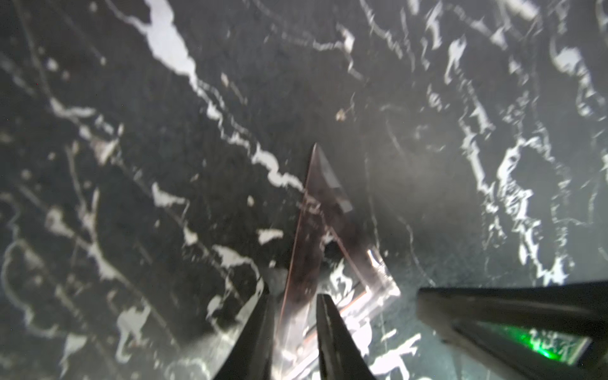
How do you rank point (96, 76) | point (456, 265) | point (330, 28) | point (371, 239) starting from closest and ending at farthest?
1. point (96, 76)
2. point (330, 28)
3. point (371, 239)
4. point (456, 265)

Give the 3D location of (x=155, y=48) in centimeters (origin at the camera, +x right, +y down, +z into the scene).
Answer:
(-4.7, -4.3, 7.1)

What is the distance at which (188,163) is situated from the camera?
79mm

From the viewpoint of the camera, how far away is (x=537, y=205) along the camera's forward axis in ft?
0.490

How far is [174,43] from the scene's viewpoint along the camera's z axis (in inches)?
2.86

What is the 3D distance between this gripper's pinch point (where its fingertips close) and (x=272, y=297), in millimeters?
12

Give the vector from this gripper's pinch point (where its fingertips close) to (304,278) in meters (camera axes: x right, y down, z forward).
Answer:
(0.003, -0.010, 0.004)

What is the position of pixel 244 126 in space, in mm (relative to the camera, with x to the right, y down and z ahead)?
(-20, -22, 83)

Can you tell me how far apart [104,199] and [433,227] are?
0.152 m

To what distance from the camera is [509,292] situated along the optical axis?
97 millimetres

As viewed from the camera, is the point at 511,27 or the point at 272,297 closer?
the point at 272,297

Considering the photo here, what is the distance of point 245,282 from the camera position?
0.091 metres

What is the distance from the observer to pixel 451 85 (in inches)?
4.39

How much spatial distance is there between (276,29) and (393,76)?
2.24 inches

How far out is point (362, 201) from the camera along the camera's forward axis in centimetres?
10.4

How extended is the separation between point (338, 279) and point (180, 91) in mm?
101

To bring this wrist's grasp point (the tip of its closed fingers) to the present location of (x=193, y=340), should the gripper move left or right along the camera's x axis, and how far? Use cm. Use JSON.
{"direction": "left", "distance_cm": 4.3}

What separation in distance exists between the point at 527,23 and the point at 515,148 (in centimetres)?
6.7

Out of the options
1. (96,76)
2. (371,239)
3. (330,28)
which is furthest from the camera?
(371,239)

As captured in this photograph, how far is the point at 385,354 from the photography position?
122mm

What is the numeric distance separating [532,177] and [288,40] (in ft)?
0.591

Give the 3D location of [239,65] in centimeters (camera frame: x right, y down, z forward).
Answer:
(-2.2, -4.2, 7.9)

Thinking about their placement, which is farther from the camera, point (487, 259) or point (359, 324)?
point (487, 259)

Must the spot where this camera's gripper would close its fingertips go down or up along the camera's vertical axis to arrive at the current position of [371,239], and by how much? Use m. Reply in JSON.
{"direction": "up", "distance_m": 0.025}

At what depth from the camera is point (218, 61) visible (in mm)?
77

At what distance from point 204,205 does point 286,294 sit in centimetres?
5.3

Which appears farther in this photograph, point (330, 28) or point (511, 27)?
point (511, 27)
